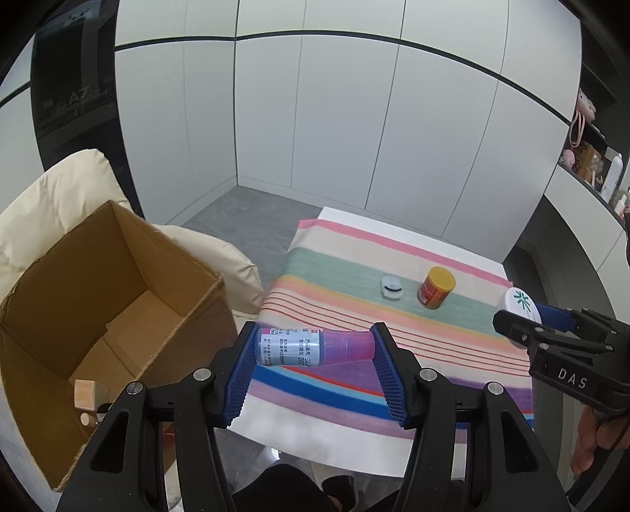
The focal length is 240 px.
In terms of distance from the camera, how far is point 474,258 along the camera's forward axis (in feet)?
1.779

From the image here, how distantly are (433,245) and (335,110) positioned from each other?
0.878 metres

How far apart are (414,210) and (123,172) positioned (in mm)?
1445

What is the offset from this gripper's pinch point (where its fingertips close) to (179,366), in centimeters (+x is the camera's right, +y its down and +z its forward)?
(-12.4, 5.8, 5.5)

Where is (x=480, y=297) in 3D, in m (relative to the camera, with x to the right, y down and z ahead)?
(0.378, 0.070, 0.449)

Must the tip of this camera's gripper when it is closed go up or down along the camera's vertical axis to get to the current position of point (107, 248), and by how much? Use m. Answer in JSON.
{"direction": "up", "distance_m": 0.064}

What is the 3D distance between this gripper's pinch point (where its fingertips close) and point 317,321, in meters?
0.258

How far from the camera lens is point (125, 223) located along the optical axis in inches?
11.22

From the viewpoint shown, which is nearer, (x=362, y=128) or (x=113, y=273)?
(x=113, y=273)

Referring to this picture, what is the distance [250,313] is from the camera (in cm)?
42.6

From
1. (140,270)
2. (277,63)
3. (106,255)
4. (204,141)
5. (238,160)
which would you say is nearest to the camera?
(106,255)

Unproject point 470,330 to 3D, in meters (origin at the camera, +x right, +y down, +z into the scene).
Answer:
(0.307, 0.125, 0.388)

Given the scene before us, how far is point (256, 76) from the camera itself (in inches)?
39.67

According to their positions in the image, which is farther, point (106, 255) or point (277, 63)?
point (277, 63)

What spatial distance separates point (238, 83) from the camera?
3.507ft

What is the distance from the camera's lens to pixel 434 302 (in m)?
0.401

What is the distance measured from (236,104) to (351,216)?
1165mm

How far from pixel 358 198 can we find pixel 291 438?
1.244m

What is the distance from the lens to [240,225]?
1.280 metres

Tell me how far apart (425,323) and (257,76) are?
1402 millimetres

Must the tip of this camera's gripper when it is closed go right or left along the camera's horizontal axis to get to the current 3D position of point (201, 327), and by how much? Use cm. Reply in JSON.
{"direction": "left", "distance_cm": 10.3}

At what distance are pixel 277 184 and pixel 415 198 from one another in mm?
837

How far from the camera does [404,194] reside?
1.171 m

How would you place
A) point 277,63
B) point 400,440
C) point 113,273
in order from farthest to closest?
point 277,63, point 113,273, point 400,440

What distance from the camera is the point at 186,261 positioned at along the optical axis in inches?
9.43

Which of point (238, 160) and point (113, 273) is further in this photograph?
point (238, 160)

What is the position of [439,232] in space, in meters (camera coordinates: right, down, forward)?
(0.705, -0.187, 1.216)
